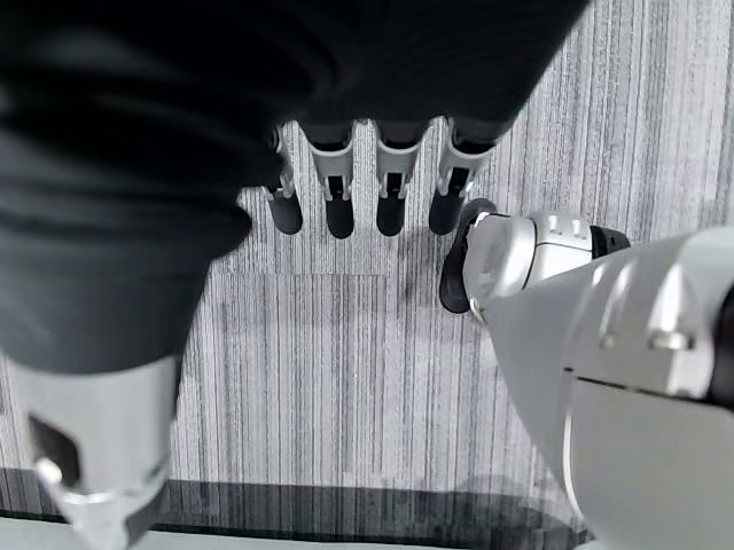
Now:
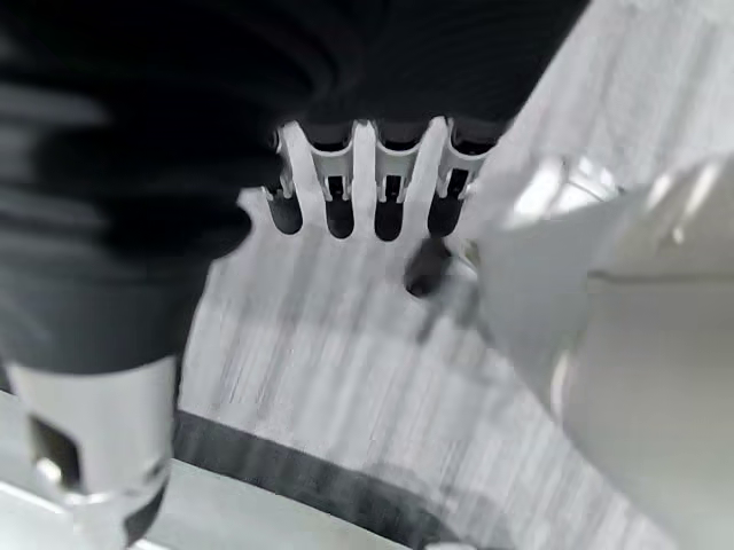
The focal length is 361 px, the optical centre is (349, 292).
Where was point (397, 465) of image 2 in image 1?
[487, 475]
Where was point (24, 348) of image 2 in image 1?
on the gripper
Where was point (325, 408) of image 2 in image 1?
[405, 444]
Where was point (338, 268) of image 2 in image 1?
[377, 316]
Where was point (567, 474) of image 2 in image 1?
hidden
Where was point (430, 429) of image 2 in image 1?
[508, 434]
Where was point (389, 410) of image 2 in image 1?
[464, 429]
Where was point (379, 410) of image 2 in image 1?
[455, 431]
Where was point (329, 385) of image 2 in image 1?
[402, 423]
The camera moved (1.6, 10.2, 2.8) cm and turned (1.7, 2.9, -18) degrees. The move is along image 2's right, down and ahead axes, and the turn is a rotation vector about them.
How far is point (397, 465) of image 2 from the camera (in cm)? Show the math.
Match in image 1: (487, 475)
Lens distortion: small
Corrected for the turn = (487, 475) rotated by (-1.7, -2.9, 18) degrees = (404, 517)
Parallax in y = 517 - 465 = 52 px
Pixels from centre = 517 - 292 = 225 px
Depth = (focal length * move down - pixels from centre * move ahead) / parallax = (361 * 10.2 - 225 * 2.8) / 52 = (3682.2 - 630) / 52 = 3052.2 / 52 = 58.7 cm
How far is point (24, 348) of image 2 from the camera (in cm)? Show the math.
Match in image 1: it moves with the camera, so can't triangulate
Depth by eye: about 5.0 cm
